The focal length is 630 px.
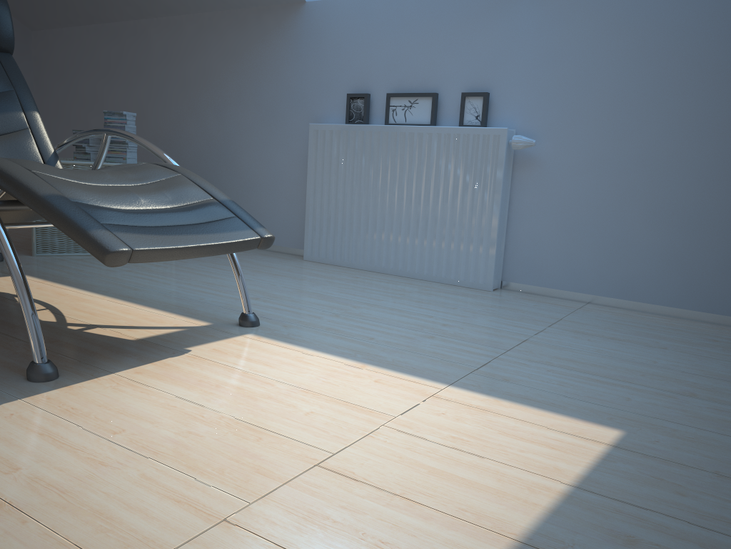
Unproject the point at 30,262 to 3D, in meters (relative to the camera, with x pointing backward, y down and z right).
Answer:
(-3.19, -0.06, -1.69)

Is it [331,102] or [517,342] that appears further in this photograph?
[331,102]

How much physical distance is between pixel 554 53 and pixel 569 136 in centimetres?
40

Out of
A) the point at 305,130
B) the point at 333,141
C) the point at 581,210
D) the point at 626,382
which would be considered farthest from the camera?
the point at 305,130

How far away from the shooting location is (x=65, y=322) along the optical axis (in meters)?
2.15

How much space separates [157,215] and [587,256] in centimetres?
202

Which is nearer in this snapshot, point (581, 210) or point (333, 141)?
point (581, 210)

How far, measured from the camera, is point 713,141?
267 centimetres

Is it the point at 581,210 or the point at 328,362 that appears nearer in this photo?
the point at 328,362

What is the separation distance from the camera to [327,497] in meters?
1.13

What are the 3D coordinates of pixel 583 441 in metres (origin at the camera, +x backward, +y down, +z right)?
(-1.44, 0.38, 0.50)

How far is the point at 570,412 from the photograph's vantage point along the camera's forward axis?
1608 millimetres

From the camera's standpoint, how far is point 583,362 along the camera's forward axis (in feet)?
6.72

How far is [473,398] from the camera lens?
5.47 feet

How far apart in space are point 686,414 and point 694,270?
1329mm

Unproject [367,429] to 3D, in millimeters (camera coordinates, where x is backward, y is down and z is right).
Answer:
(-1431, 351, 4)

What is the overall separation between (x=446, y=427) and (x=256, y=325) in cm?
98

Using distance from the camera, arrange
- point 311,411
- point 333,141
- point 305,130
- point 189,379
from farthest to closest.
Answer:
1. point 305,130
2. point 333,141
3. point 189,379
4. point 311,411

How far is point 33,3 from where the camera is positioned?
188 inches

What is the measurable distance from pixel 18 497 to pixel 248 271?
7.40ft

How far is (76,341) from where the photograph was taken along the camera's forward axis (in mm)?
1949

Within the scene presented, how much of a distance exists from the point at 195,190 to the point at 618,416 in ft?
4.79

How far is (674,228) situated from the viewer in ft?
9.14
